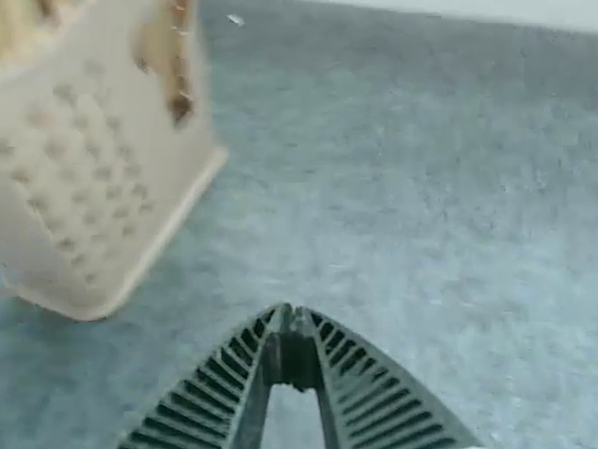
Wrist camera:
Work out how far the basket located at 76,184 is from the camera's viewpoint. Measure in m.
It's about 0.224 meters away.

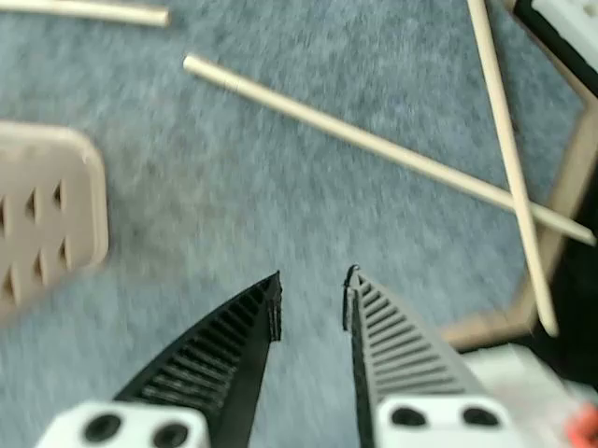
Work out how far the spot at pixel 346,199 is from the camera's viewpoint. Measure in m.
It's about 0.197 meters away.

